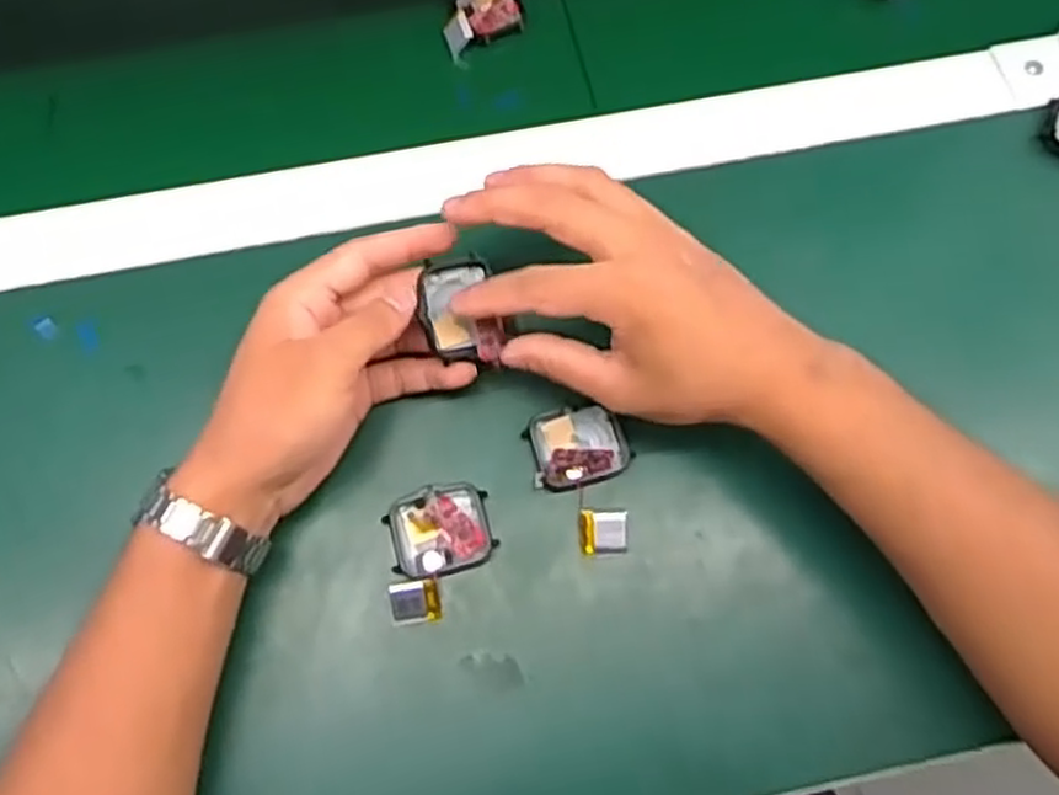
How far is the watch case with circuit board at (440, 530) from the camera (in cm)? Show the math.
Edge pixels: (392, 544), (489, 521)
Actual size: about 4.6 cm
Apparent size = sqrt((489 - 392)^2 + (544 - 521)^2) = 100 px
Focal length: about 910 px
Distance from the camera = focal length * actual size / apparent size = 910 * 4.6 / 100 = 41.9 cm
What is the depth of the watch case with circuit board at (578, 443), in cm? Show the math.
Edge pixels: (533, 456), (625, 436)
Actual size: about 4.4 cm
Apparent size = sqrt((625 - 533)^2 + (456 - 436)^2) = 94 px
Distance from the camera = focal length * actual size / apparent size = 910 * 4.4 / 94 = 42.6 cm
